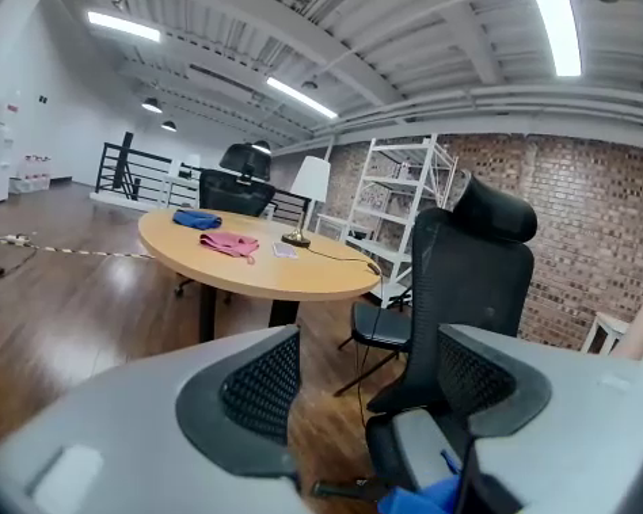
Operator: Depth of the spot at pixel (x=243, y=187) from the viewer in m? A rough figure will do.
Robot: 1.3
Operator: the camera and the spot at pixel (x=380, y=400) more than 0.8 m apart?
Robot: no
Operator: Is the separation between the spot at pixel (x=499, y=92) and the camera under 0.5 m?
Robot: no
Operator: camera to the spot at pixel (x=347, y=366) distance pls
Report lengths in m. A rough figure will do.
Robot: 1.2
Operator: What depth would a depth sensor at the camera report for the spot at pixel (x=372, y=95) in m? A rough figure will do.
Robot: 2.2
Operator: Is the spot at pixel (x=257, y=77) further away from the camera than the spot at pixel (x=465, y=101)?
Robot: yes
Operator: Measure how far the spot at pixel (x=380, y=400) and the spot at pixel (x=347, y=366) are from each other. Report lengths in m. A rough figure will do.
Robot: 0.8
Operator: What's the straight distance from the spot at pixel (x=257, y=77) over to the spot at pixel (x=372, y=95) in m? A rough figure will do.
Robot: 2.2
